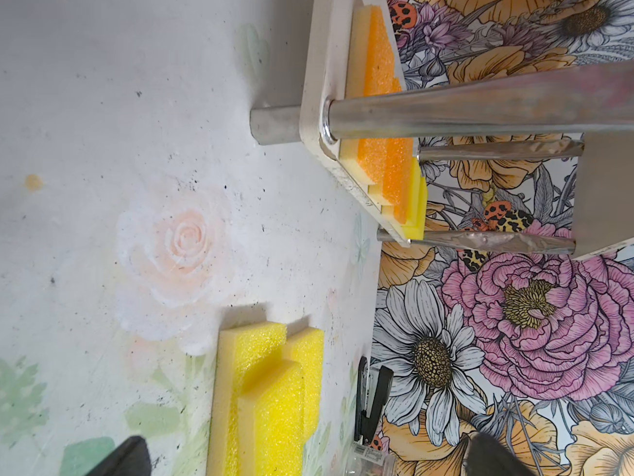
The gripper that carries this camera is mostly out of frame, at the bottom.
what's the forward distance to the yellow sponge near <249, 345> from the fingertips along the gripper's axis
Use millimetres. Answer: 137 mm.
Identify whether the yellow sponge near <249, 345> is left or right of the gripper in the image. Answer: Left.
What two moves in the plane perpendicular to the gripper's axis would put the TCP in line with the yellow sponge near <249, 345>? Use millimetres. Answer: 48 mm left; 73 mm down.
